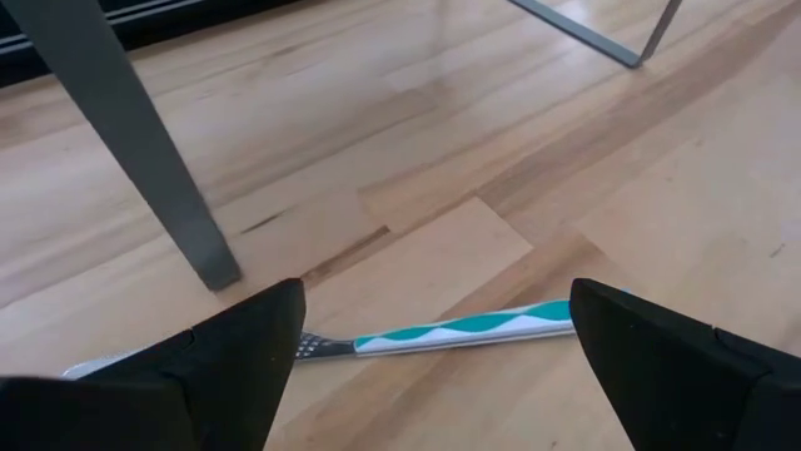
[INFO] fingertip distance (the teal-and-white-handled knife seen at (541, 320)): 7.8 cm
